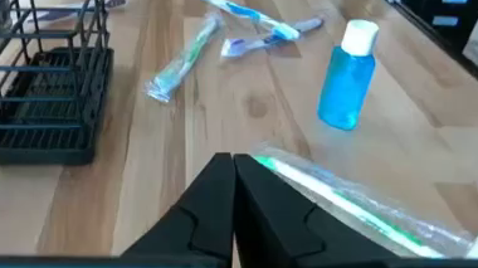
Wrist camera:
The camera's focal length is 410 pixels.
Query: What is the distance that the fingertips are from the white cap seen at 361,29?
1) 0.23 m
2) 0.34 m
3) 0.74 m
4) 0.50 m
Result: 1) 0.23 m
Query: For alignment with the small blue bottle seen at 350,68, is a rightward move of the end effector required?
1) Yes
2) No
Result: 1) Yes
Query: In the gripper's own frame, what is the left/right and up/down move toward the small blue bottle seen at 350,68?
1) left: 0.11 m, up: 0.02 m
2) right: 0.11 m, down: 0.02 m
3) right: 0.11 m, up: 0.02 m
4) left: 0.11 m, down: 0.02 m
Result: 2) right: 0.11 m, down: 0.02 m
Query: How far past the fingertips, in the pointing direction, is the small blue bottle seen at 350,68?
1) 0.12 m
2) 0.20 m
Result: 2) 0.20 m
